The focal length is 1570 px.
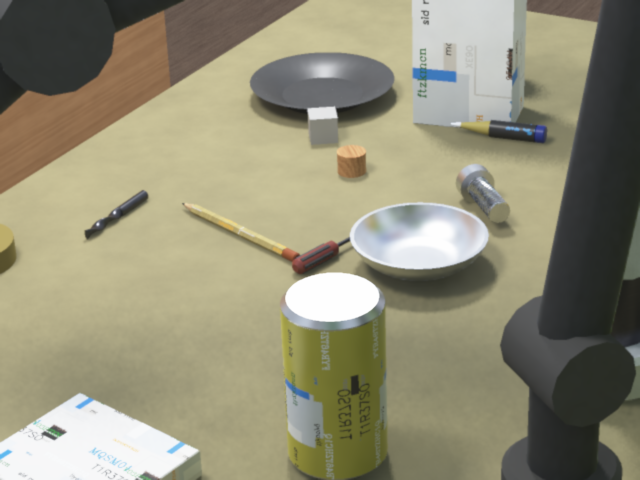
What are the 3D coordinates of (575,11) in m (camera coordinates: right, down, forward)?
(0.673, -0.601, 4.138)

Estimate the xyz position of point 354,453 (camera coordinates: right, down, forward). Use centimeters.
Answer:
(2.2, 13.6, 100.4)

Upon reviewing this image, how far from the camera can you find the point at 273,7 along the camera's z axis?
4.243 metres

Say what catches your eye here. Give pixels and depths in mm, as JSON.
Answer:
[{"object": "screwdriver", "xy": [317, 256], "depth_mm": 1257}]

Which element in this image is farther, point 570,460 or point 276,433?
point 276,433

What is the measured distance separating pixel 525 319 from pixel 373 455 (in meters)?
0.151

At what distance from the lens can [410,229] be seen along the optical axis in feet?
4.238

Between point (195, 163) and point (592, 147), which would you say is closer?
point (592, 147)

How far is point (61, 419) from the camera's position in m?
1.053

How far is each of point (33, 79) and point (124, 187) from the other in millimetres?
670

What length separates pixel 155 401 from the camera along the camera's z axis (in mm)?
1105

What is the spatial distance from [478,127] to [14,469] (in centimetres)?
62.3

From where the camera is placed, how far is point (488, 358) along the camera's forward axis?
1.138 meters

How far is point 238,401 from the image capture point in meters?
1.101

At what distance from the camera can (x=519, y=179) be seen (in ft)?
4.552

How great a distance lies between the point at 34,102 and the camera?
1.840 m

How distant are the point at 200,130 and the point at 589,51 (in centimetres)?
42.9
